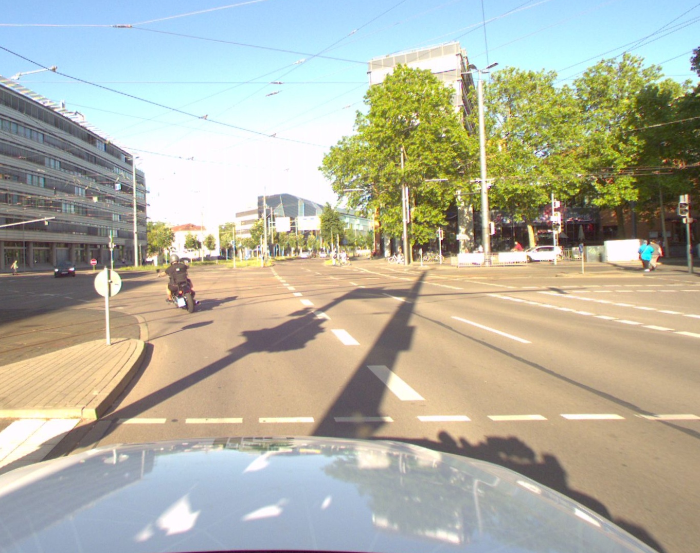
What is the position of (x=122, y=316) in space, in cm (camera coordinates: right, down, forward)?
(-584, 103, 1190)

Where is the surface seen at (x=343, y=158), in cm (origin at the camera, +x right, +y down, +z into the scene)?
(-112, -1209, 5200)

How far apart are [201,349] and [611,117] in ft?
184

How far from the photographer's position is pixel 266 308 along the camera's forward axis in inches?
525

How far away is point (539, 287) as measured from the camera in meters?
19.3

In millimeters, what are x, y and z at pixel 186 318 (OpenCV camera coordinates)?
(-3927, 991, 11417)

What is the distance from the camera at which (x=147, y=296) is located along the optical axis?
18.2 meters

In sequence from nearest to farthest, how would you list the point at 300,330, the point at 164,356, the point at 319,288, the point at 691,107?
the point at 164,356 < the point at 300,330 < the point at 319,288 < the point at 691,107

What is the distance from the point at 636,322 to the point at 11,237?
6866 cm

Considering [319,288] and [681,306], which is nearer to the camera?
[681,306]

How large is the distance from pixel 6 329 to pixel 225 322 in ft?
16.0

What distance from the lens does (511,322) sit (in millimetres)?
11065

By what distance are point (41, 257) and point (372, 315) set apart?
71288 millimetres

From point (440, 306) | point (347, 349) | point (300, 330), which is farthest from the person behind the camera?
point (440, 306)

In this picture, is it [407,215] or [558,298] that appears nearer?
[558,298]

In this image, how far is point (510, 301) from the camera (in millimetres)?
15185

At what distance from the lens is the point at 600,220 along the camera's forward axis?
278 ft

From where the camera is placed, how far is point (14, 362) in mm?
6413

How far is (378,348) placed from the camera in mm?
8109

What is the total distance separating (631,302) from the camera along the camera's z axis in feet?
48.6

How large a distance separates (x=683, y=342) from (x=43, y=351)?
1008 centimetres

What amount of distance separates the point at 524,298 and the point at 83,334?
12.3 m

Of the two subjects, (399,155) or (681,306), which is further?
(399,155)
